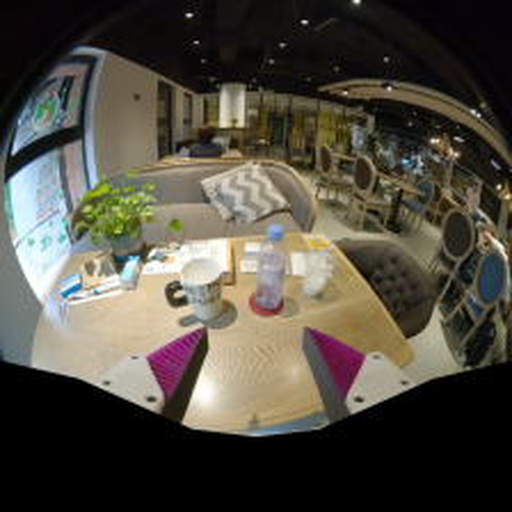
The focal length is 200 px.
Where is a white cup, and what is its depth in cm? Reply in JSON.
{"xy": [202, 300], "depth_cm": 40.0}
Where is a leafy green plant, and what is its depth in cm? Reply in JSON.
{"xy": [108, 211], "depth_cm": 46.4}
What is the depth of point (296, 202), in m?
1.361
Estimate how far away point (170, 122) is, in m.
3.371
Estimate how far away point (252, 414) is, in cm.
27.7
